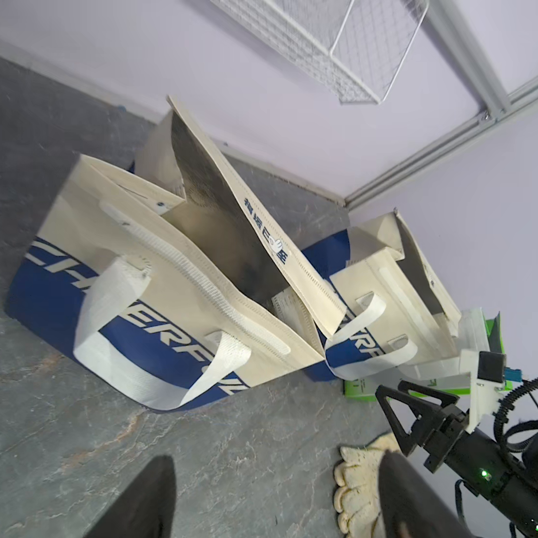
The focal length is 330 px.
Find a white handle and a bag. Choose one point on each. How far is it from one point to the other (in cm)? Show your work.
White handle: pixel (356, 370), depth: about 49.9 cm
Bag: pixel (119, 291), depth: about 20.9 cm
Gap across the image: about 25.4 cm
Depth gap = 49.9 - 20.9 = 29.0 cm
Distance = sqrt(gap across the image^2 + depth gap^2) = sqrt(25.4^2 + 29.0^2) = 38.6 cm
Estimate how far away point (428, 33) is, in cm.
53.0
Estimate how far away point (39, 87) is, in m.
0.434
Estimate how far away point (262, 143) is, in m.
0.705
